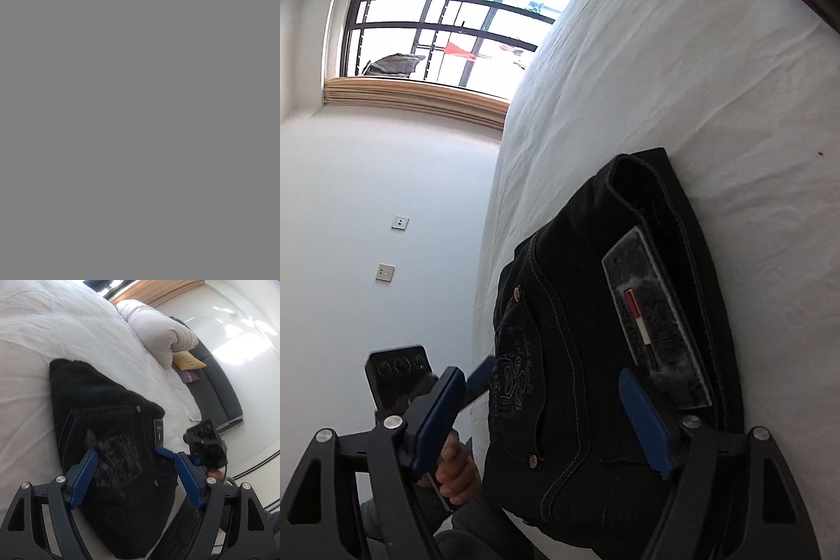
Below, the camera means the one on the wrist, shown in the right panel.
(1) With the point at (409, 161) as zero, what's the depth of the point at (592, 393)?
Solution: About -1.259 m.
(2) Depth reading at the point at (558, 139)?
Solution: About 0.298 m.
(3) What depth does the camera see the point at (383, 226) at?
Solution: About 1.164 m.
